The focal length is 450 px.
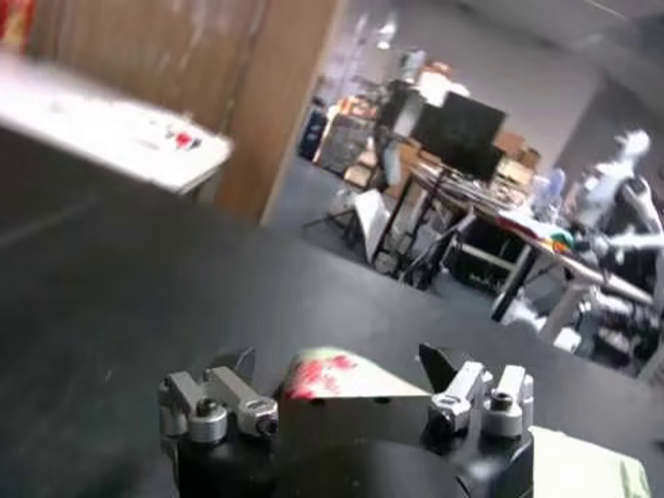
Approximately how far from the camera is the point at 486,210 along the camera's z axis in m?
2.21

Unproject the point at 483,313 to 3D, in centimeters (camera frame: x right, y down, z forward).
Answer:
(114.5, 48.5, 337.8)

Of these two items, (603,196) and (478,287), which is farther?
(478,287)

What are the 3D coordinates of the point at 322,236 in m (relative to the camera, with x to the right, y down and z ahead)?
(-0.075, -0.101, 3.498)

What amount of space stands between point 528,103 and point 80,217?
7.78 metres

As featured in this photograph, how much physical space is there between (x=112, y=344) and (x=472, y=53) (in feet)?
25.36

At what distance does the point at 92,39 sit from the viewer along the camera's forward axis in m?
1.20

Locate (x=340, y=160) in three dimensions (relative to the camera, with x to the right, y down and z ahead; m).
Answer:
(0.114, -1.266, 6.375)

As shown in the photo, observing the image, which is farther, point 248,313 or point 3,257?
point 248,313

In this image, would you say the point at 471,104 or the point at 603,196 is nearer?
the point at 471,104

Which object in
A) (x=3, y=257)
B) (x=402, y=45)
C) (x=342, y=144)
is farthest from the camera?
(x=402, y=45)

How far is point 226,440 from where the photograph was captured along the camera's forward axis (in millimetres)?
157

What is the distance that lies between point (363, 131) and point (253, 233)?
229.42 inches

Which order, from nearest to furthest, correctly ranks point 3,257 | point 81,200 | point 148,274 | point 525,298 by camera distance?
point 3,257, point 148,274, point 81,200, point 525,298

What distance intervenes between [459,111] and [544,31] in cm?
579.2

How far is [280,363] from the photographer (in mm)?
347

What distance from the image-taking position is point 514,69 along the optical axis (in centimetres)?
695.3

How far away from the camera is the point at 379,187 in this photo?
159.69 inches

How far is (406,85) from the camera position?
3.10 metres

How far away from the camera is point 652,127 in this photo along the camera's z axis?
6841 millimetres

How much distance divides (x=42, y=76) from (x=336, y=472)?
3.481 ft

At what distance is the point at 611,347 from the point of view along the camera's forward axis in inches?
117.40

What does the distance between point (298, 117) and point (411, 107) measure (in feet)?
7.21
